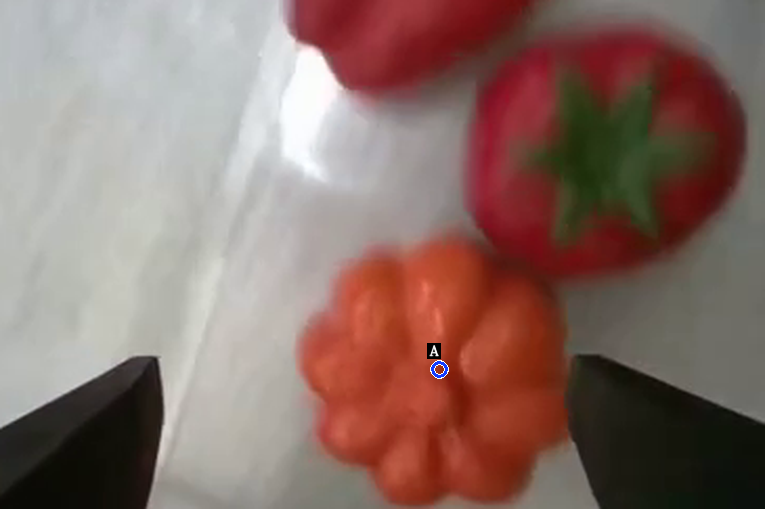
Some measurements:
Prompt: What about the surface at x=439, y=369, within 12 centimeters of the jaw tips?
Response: yep

